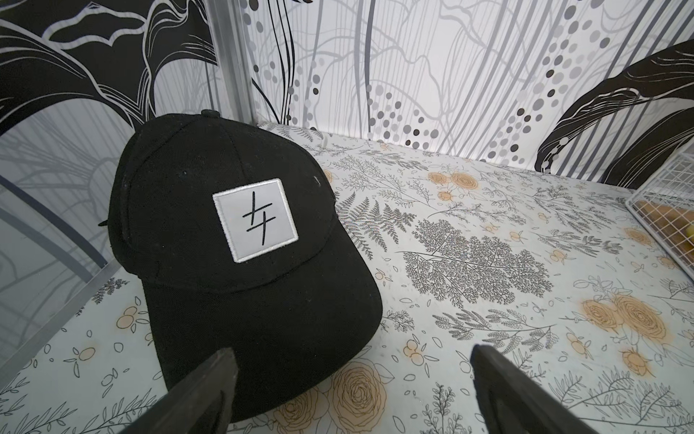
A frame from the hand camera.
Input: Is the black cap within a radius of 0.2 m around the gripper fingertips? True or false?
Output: true
